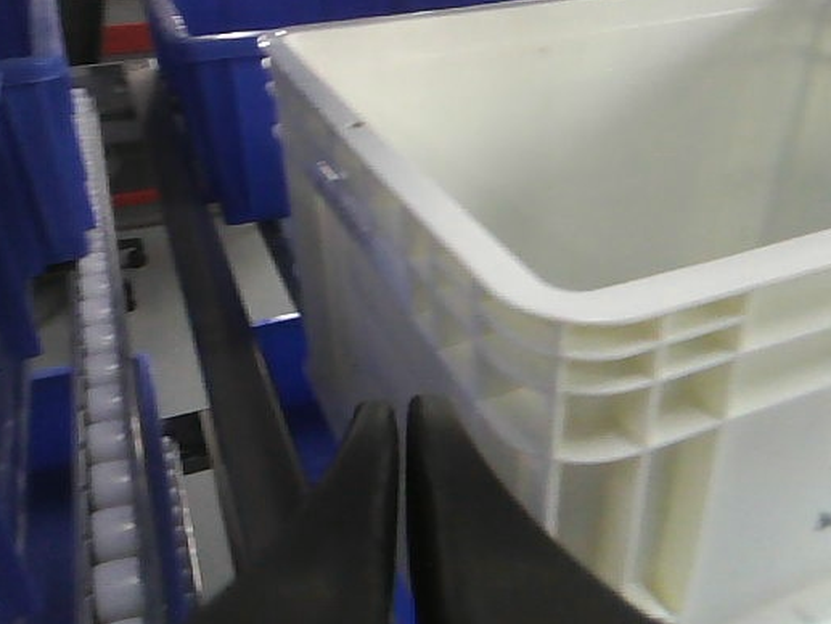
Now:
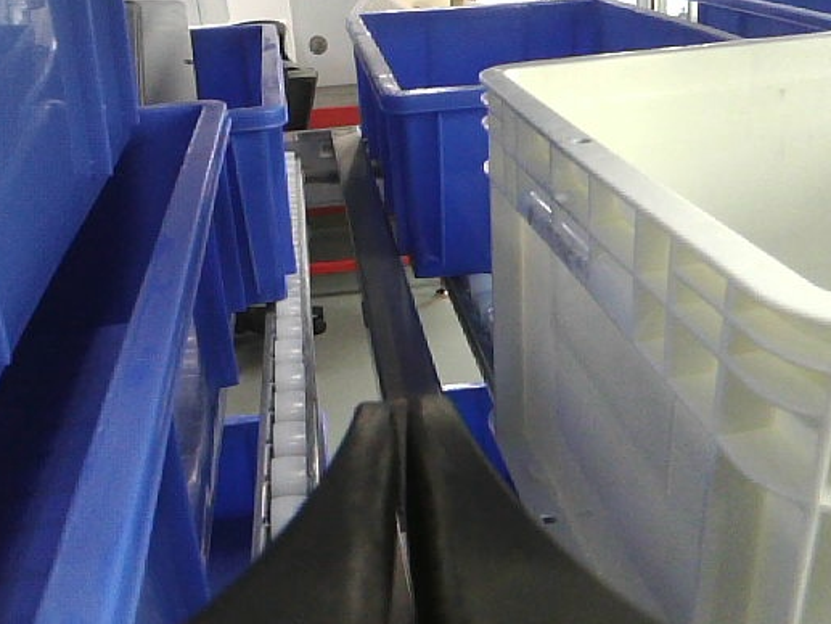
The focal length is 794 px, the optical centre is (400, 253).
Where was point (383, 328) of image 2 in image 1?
[189, 286]
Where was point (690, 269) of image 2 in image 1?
[447, 261]
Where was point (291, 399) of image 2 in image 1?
[104, 362]
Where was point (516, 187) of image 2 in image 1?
[305, 156]
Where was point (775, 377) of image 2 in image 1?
[513, 357]
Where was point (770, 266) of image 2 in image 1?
[507, 262]
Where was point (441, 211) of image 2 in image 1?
[242, 160]
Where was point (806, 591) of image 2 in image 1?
[548, 522]
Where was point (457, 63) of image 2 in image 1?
out of view
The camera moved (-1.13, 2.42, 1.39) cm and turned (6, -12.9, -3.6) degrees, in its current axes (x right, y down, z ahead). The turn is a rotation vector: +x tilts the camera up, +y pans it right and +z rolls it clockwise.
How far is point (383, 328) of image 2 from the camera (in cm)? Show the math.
In image 1: (189, 286)
Lens distortion: small
With the camera's turn undone = (189, 286) rotated by (-6, 12.9, 3.6) degrees = (367, 360)
Shift in y = 360 - 328 = 32 px
Pixels from centre = 360 - 253 = 107 px
Depth = (focal length * move down - pixels from centre * move ahead) / shift = (794 * 2.42 - 107 * 1.39) / 32 = (1921.48 - 148.73) / 32 = 1772.75 / 32 = 55.4 cm
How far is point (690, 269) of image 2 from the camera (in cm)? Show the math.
In image 1: (447, 261)
Lens distortion: small
With the camera's turn undone = (447, 261) rotated by (-6, 12.9, 3.6) degrees = (630, 356)
Shift in y = 356 - 269 = 87 px
Pixels from centre = 356 - 253 = 103 px
Depth = (focal length * move down - pixels from centre * move ahead) / shift = (794 * 2.42 - 103 * 1.39) / 87 = (1921.48 - 143.17) / 87 = 1778.31 / 87 = 20.4 cm
